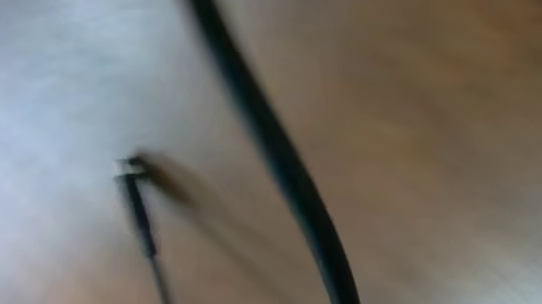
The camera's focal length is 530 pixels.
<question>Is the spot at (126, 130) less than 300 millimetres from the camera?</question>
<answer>Yes.</answer>
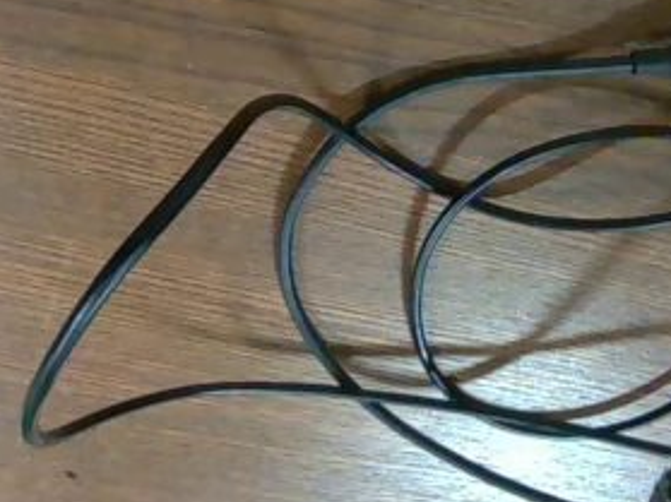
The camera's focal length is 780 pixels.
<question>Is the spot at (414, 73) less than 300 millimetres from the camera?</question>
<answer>Yes.</answer>
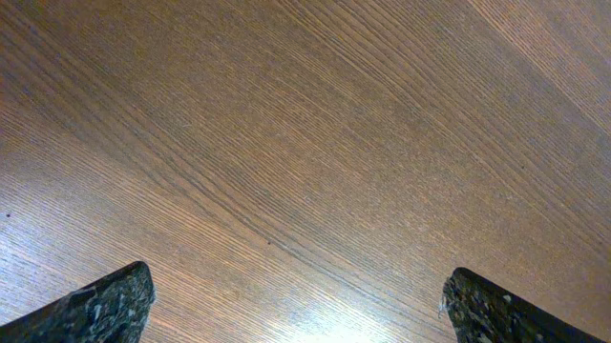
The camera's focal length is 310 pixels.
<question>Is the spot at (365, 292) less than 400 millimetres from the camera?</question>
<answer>Yes.</answer>
